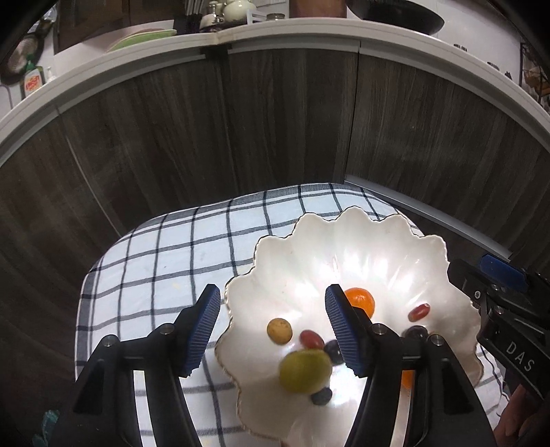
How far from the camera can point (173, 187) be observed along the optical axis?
52.5 cm

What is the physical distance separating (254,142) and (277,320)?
530 millimetres

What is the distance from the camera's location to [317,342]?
18.6cm

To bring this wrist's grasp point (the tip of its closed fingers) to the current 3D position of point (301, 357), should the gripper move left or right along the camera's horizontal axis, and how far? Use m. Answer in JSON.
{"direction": "right", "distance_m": 0.025}

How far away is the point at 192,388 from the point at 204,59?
68.0cm

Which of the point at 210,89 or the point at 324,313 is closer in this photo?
the point at 324,313

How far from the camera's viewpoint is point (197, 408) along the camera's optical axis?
6.12 inches

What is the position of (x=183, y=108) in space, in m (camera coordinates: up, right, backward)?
(0.322, -0.227, -0.437)

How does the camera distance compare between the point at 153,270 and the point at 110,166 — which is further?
the point at 110,166

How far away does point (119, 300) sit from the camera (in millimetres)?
236

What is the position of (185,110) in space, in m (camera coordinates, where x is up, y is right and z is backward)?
(0.318, -0.225, -0.444)

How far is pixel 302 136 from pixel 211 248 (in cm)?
37.2

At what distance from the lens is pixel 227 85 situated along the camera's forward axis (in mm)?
486

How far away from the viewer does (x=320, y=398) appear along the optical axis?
0.15 m

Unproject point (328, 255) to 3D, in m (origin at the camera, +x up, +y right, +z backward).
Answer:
(-0.027, 0.070, -0.255)

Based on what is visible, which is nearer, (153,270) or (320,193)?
(153,270)

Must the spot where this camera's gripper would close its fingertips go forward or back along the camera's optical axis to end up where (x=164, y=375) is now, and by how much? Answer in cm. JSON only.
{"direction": "back", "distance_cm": 8.0}

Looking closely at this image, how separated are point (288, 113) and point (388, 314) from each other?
0.48 meters

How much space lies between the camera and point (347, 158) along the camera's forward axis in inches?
18.61

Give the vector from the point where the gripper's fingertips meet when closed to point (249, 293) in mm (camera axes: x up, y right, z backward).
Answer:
(-24, -23, -73)

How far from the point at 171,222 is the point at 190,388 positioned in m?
0.27

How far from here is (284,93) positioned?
1.418 feet

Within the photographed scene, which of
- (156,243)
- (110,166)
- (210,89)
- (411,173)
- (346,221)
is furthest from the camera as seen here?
(210,89)

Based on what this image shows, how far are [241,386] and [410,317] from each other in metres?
0.20

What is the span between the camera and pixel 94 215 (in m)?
0.34

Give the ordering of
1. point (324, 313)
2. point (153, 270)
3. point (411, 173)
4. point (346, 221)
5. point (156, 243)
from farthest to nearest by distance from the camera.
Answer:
1. point (411, 173)
2. point (156, 243)
3. point (153, 270)
4. point (346, 221)
5. point (324, 313)

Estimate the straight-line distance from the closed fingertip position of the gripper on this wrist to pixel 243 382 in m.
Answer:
0.09
